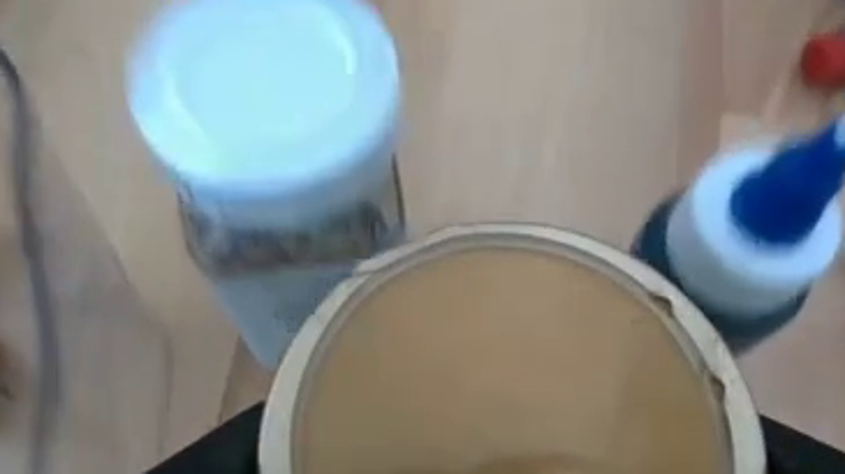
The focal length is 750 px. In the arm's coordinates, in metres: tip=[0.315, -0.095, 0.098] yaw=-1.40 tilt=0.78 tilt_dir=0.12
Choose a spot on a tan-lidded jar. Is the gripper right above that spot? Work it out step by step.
Tan-lidded jar: pixel (510, 465)
Where the gripper would land: (501, 442)
Offset right in the image ~ -0.002 m
Offset up in the image ~ -0.009 m
Image right, in the arm's axes = (cos(yaw), sin(yaw)) = (cos(-1.40), sin(-1.40)) = (0.170, -0.985)
Image up, in the arm's axes = (-sin(yaw), cos(yaw)) = (0.985, 0.170)
Move = offset right * image right + offset up * image up = -0.002 * (0.170, -0.985) + (-0.009) * (0.985, 0.170) = (-0.009, 0.000) m
New position = tip + move = (0.315, -0.095) + (-0.009, 0.000) = (0.306, -0.095) m
Length of the move = sqrt((-0.009)**2 + 0.000**2) = 0.009 m
Lined up (within 0.02 m)? 0.009 < 0.02, so yes
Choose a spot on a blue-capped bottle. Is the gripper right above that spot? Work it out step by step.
Blue-capped bottle: pixel (762, 237)
Where the gripper would land: (501, 442)
Offset right in the image ~ 0.047 m
Offset up in the image ~ 0.037 m
Image right, in the arm's axes = (cos(yaw), sin(yaw)) = (cos(-1.40), sin(-1.40)) = (0.170, -0.985)
Image up, in the arm's axes = (-sin(yaw), cos(yaw)) = (0.985, 0.170)
Move = offset right * image right + offset up * image up = 0.047 * (0.170, -0.985) + 0.037 * (0.985, 0.170) = (0.044, -0.040) m
New position = tip + move = (0.315, -0.095) + (0.044, -0.040) = (0.359, -0.135) m
Length of the move = sqrt(0.044**2 + (-0.040)**2) = 0.059 m
Lined up (within 0.02 m)? 0.059 >= 0.02, so no
